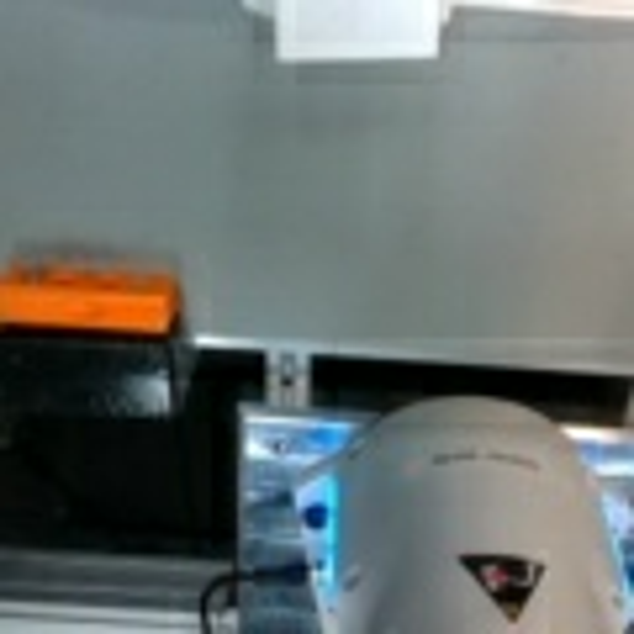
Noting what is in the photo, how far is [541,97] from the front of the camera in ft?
0.81

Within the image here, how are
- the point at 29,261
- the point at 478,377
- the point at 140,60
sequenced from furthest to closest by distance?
the point at 478,377 > the point at 29,261 > the point at 140,60

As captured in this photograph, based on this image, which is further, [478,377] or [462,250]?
[478,377]

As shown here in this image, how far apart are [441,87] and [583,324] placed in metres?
0.10

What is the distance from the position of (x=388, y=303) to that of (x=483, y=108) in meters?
0.07

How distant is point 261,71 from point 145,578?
457 millimetres

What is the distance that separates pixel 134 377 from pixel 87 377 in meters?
0.02

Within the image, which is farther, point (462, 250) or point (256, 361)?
point (256, 361)

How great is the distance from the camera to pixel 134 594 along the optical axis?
0.60 metres

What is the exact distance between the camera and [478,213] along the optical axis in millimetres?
265

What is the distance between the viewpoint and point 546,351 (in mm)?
289

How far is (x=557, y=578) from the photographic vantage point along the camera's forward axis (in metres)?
0.34

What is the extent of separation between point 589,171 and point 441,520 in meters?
0.17

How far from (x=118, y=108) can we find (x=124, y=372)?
0.294ft

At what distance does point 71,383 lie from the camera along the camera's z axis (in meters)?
0.29

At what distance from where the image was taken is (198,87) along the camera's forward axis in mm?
248

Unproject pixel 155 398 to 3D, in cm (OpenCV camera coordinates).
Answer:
(-6.7, 2.0, 28.7)

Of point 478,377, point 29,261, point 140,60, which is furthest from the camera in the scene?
point 478,377

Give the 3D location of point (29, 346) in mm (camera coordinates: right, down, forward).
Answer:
(-109, 1, 280)

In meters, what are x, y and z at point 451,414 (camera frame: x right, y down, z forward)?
(0.056, 0.037, 0.411)

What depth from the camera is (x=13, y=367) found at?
284mm

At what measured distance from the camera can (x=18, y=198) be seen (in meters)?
0.27
